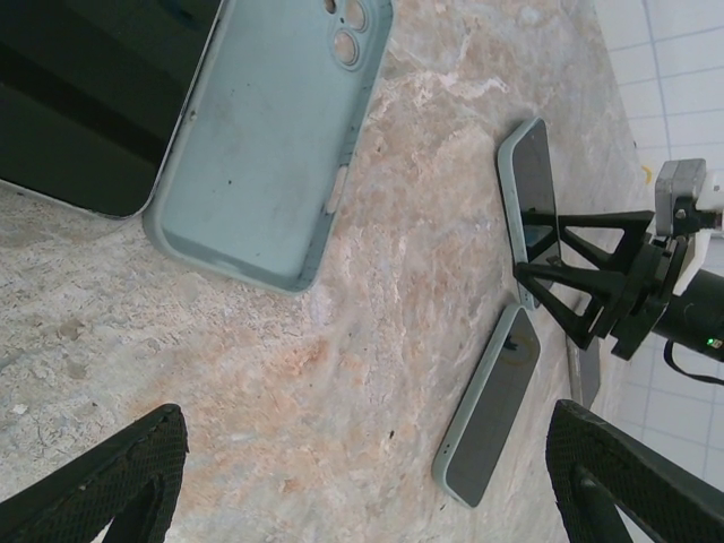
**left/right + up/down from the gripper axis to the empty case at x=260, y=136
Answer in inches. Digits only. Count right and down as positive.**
(-1.6, -1.6)

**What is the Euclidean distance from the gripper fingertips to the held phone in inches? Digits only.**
11.8

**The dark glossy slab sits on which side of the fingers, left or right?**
left

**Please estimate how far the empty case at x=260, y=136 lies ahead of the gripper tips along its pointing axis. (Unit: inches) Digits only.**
4.4

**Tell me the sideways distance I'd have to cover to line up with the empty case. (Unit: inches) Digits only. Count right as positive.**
-1.6

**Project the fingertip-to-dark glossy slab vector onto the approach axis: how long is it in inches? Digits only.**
2.4

